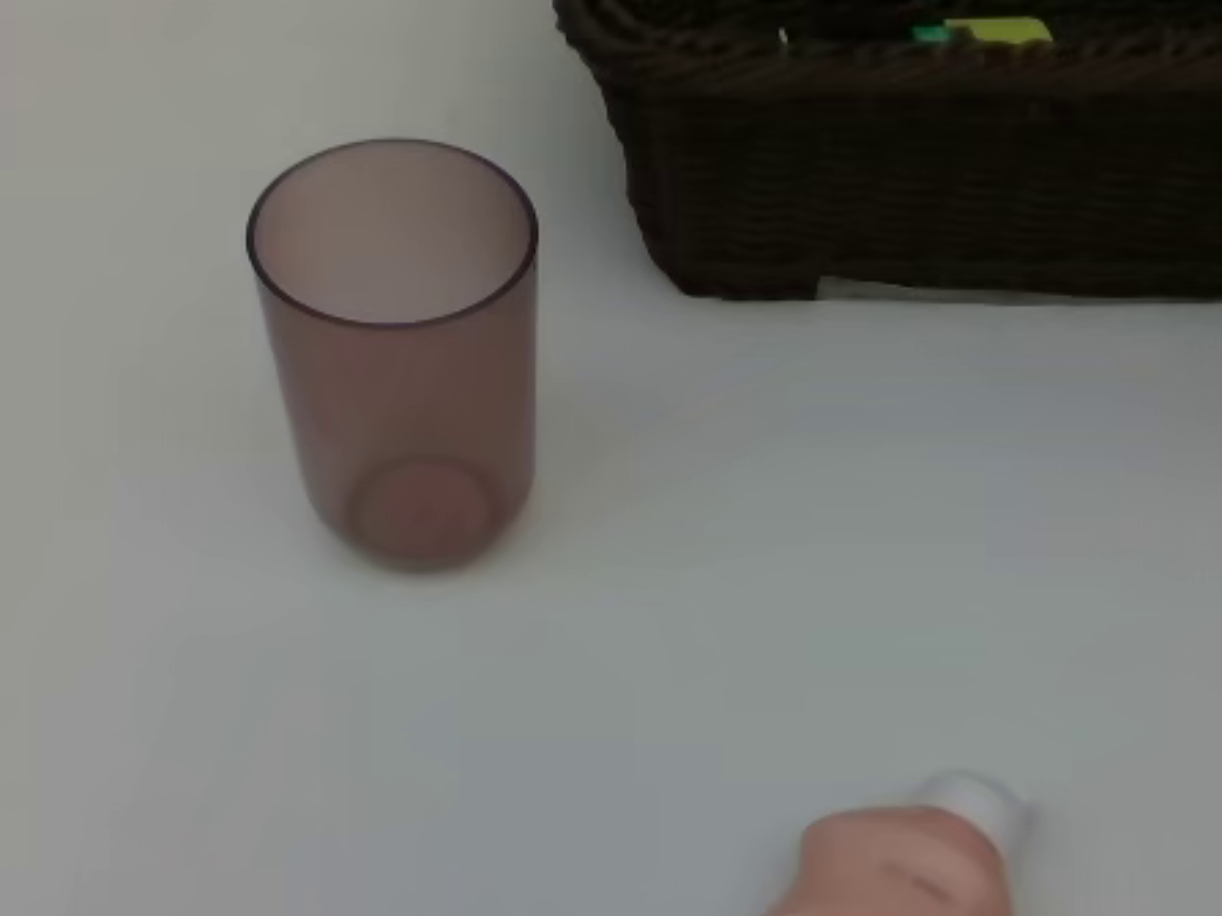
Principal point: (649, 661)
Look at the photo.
### Relative to the camera, where is the mauve cup? Axes are x right, y down, z forward; units are inches.
[-2.3, -2.8, 15.2]

